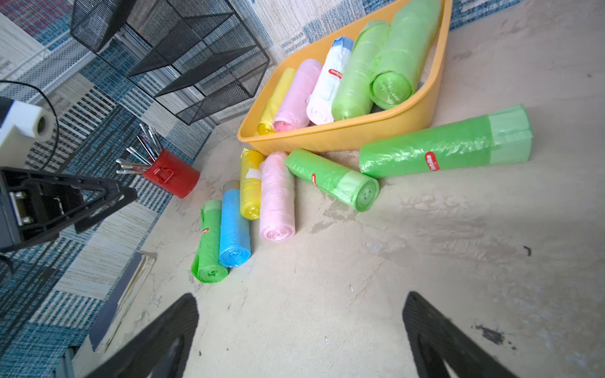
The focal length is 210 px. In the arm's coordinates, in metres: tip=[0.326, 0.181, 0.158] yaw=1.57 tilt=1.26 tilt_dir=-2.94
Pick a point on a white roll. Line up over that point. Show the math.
White roll: pixel (322, 96)
Where the gripper would land: (389, 351)
Gap right in the picture: about 0.007 m (measured parallel to the ground, though from here the point appears left of the landing spot)
Gap up in the picture: about 0.261 m
Picture right, in the arm's axes = (cos(yaw), sin(yaw)) = (cos(1.57), sin(1.57)) = (0.001, 1.000)
Picture up, in the arm's axes = (-sin(yaw), cos(yaw)) = (-1.000, 0.001)
Move = gap right * picture right + gap up * picture up = 0.007 * (0.001, 1.000) + 0.261 * (-1.000, 0.001) = (-0.261, 0.007) m
New position = tip + move = (0.326, 0.181) + (-0.261, 0.007) = (0.065, 0.188) m
Length of the move = sqrt((-0.261)^2 + 0.007^2) = 0.261 m
Lined up before the move (within 0.02 m)? 0.261 >= 0.02, so no
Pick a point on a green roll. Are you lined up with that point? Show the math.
Green roll: pixel (354, 188)
Where the gripper would land: (389, 351)
Gap right in the picture: about 0.011 m (measured parallel to the ground, though from here the point appears left of the landing spot)
Gap up in the picture: about 0.139 m
Picture right, in the arm's axes = (cos(yaw), sin(yaw)) = (cos(1.57), sin(1.57)) = (0.001, 1.000)
Picture up, in the arm's axes = (-sin(yaw), cos(yaw)) = (-1.000, 0.001)
Move = gap right * picture right + gap up * picture up = 0.011 * (0.001, 1.000) + 0.139 * (-1.000, 0.001) = (-0.139, 0.011) m
New position = tip + move = (0.326, 0.181) + (-0.139, 0.011) = (0.187, 0.192) m
Length of the move = sqrt((-0.139)^2 + 0.011^2) = 0.139 m
Lined up (within 0.02 m)? 0.139 >= 0.02, so no
